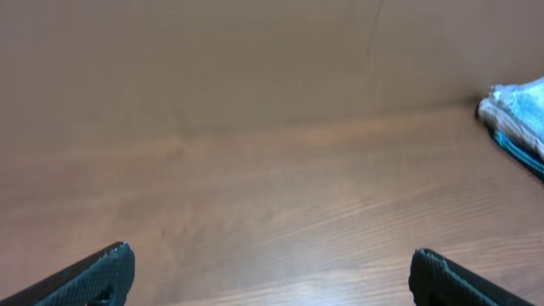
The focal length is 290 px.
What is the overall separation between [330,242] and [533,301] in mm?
289

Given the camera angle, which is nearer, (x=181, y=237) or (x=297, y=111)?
(x=181, y=237)

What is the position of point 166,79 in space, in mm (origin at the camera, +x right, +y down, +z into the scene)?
(-200, -140, 554)

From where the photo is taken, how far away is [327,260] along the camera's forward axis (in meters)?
0.439

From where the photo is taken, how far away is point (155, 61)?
52.4 centimetres

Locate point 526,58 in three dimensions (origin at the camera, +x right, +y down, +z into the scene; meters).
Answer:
(0.640, -0.237, 0.721)

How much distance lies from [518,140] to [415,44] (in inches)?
12.09

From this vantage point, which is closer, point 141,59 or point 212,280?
point 212,280

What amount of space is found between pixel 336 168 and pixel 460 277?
522 millimetres

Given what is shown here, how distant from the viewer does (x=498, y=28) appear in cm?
63.6

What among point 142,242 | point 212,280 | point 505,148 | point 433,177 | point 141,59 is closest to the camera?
point 212,280

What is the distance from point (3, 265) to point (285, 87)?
0.558 metres

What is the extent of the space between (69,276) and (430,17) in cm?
69.8

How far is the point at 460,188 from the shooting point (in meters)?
0.555

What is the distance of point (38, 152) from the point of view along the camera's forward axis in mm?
599

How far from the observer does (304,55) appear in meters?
0.579

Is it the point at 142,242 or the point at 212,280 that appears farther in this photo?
the point at 142,242

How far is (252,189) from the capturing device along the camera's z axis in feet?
1.774

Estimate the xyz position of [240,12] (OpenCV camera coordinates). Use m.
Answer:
(-0.054, -0.239, 0.495)

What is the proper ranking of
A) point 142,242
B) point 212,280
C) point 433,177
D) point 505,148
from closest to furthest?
point 212,280
point 142,242
point 433,177
point 505,148

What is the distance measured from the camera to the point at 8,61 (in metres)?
0.475

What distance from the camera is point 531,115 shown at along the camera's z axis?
607 mm

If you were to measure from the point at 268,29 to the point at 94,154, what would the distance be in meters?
0.434
